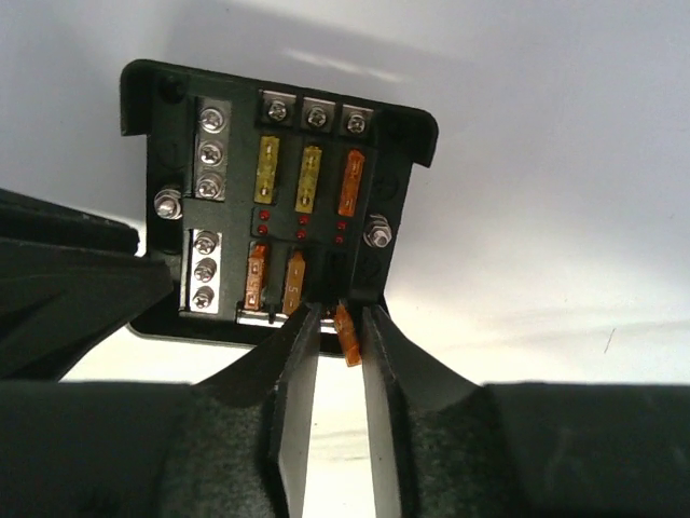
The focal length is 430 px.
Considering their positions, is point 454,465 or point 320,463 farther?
point 320,463

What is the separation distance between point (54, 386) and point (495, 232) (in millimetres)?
163

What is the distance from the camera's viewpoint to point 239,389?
74 millimetres

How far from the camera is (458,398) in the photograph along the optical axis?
0.070 metres

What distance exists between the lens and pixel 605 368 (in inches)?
8.06

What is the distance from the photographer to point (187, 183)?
132 millimetres

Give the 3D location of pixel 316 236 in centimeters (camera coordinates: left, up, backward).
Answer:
(1.1, 0.8, -14.2)

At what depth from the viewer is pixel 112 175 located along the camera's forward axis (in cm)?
15.0

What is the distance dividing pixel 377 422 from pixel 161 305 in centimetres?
8.7

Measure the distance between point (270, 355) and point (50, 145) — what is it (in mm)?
117

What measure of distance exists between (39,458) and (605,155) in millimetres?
190

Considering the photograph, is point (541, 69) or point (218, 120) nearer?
point (218, 120)

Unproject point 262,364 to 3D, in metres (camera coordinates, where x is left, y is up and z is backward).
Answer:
(0.018, -0.021, -0.089)

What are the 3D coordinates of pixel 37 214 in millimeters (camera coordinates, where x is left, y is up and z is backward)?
(85, 13, -114)

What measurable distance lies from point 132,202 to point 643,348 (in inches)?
9.26

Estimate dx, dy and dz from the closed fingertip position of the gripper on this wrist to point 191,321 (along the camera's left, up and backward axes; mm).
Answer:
(49, -3, 2)

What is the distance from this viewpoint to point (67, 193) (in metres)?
0.152

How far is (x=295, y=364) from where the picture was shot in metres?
0.093

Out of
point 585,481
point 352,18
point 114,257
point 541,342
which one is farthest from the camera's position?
point 541,342

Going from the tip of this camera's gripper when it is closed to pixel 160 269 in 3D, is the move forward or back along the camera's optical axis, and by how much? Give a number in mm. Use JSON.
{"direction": "back", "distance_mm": 18}

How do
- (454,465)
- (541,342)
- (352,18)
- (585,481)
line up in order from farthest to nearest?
1. (541,342)
2. (352,18)
3. (454,465)
4. (585,481)

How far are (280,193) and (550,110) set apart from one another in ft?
0.342

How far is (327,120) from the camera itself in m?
0.128

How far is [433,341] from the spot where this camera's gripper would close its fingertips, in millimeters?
63

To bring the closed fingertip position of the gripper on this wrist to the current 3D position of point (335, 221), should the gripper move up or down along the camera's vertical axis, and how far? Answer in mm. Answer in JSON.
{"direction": "up", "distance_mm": 31}

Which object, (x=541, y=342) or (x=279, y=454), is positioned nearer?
(x=279, y=454)

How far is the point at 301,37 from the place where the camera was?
13.9 cm
